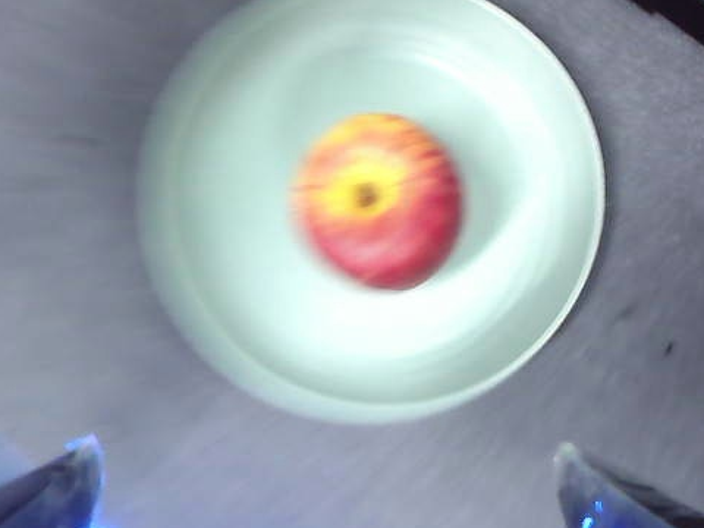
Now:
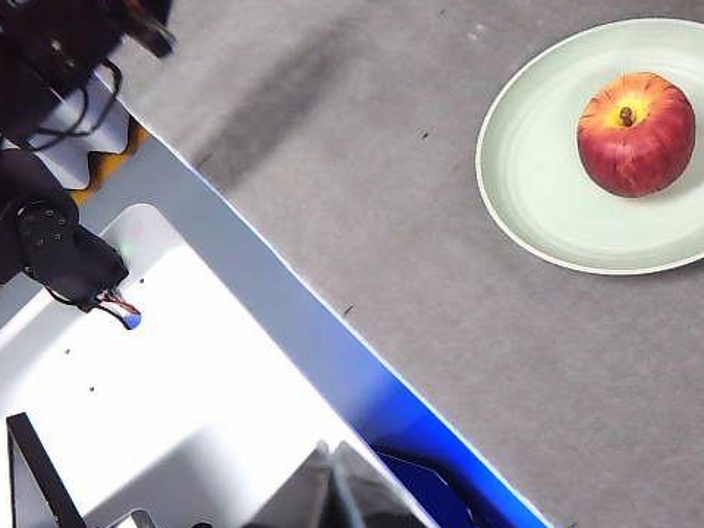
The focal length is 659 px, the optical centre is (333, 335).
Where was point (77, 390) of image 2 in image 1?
out of view
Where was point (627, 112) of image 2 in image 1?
[367, 190]
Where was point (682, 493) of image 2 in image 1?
out of view
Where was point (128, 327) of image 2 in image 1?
out of view
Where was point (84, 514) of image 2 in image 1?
out of view
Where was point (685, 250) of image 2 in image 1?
[455, 360]
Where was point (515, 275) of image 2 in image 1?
[233, 390]
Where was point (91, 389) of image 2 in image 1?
out of view
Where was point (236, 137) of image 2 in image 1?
out of view
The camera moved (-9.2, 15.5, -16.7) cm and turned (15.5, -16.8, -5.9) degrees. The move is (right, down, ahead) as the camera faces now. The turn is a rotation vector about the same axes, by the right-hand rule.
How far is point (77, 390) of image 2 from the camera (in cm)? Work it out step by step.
Same point in image 1: out of view, so can't triangulate
Estimated depth ≈ 57.3 cm
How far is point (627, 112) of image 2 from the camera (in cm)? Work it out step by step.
Same point in image 1: (367, 190)
Lens distortion: small
Without the rotation = (367, 190) rotated by (-15.5, 16.8, 5.9) degrees = (574, 383)
Parallax in y = 383 - 112 = 271 px
Pixels from centre = 383 - 335 = 48 px
Depth = (focal length * move down - pixels from centre * move ahead) / parallax = (659 * 15.5 - 48 * (-16.7)) / 271 = (10214.5 - (-801.6)) / 271 = 11016.1 / 271 = 40.6 cm
